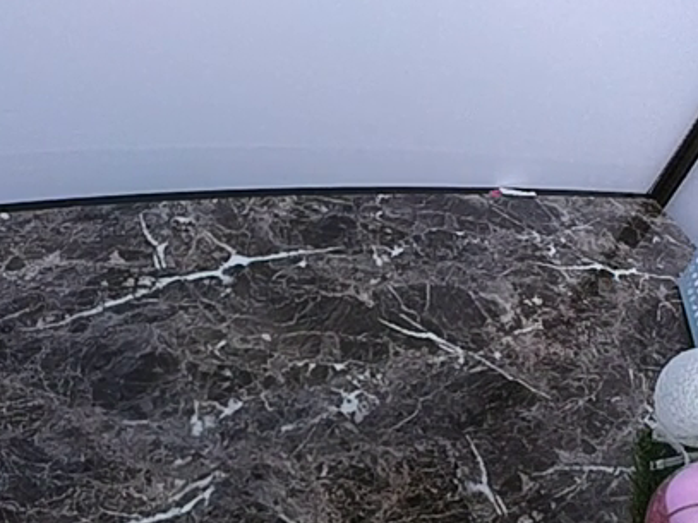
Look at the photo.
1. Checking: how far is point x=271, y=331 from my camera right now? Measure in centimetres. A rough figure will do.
45 centimetres
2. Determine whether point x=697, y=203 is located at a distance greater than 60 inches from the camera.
no
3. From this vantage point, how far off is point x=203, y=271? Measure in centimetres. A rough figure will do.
48 centimetres
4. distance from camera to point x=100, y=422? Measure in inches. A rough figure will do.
14 inches
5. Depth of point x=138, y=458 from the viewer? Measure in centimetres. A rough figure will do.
34 centimetres
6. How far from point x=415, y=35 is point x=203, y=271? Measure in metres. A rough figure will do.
0.31 metres
